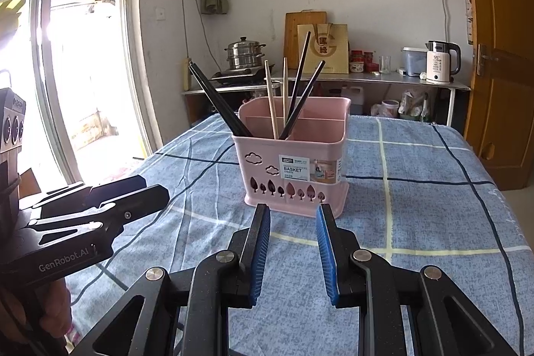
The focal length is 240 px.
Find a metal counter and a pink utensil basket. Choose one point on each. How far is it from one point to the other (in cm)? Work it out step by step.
Metal counter: at (369, 80), depth ≈ 115.0 cm
Pink utensil basket: at (293, 171), depth ≈ 28.9 cm
Gap across the image ≈ 57.7 cm
Depth gap = 115.0 - 28.9 = 86.1 cm
Total distance = √(gap across the image² + depth gap²) = √(57.7² + 86.1²) = 103.6 cm
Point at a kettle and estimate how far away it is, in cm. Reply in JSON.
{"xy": [441, 61], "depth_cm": 98.0}
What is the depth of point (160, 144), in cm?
140.5
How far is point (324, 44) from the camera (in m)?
1.312
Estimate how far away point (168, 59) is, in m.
1.316
